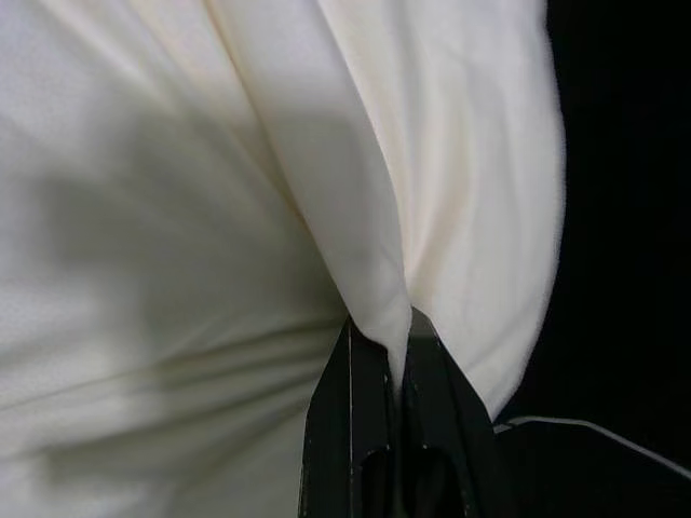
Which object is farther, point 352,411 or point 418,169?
point 418,169

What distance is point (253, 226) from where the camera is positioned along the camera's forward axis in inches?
3.33

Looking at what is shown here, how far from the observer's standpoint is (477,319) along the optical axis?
0.119 meters

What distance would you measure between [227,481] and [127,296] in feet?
0.157

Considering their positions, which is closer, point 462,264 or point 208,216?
point 208,216

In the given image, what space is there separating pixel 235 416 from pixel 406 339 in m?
0.044

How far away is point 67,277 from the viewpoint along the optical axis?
78 millimetres

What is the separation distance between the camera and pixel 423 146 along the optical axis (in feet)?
0.352

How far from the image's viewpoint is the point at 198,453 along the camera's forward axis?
3.73 inches

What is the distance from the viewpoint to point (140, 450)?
90mm

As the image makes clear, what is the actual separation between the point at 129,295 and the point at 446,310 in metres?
0.073

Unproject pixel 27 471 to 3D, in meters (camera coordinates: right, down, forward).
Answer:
(-0.060, 0.041, 0.082)

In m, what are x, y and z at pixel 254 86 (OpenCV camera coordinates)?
(-0.016, -0.030, 0.078)

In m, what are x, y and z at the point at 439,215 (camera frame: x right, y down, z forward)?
(0.024, -0.010, 0.111)

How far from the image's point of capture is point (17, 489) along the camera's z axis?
8.6 centimetres

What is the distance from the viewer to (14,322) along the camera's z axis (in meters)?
0.075

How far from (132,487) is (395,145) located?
9.3 cm

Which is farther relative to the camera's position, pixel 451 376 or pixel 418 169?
pixel 418 169

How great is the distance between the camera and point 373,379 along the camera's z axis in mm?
73

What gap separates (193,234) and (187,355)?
0.083ft

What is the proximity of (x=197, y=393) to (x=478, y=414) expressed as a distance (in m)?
0.057
